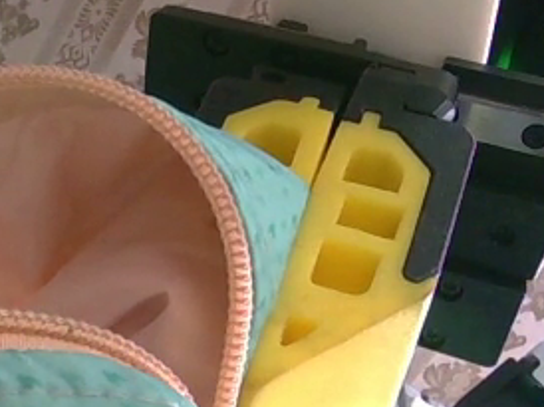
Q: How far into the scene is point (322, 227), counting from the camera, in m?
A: 0.137 m
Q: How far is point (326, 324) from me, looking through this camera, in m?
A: 0.124 m
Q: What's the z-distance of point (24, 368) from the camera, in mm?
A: 77 mm
